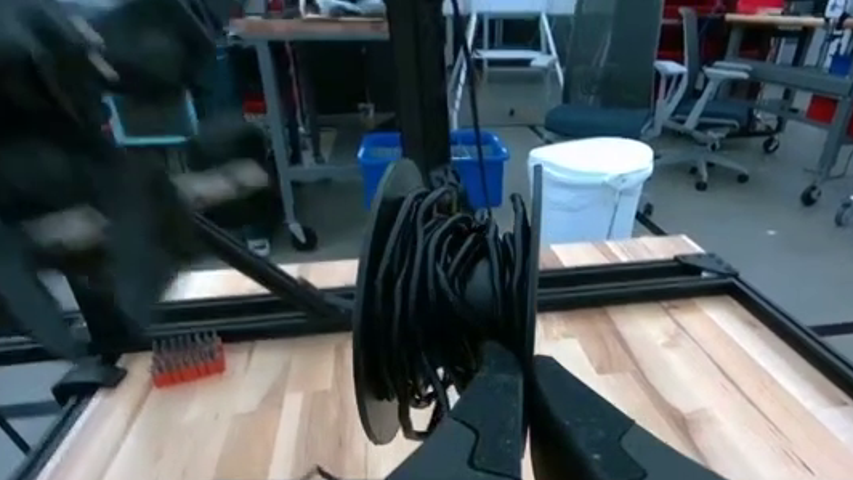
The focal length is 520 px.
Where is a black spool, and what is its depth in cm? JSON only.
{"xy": [446, 283], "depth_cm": 12.4}
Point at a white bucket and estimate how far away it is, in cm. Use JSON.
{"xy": [595, 169], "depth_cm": 165.6}
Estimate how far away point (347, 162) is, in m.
2.588
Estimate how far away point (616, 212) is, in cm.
176.3
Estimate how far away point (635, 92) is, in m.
2.726
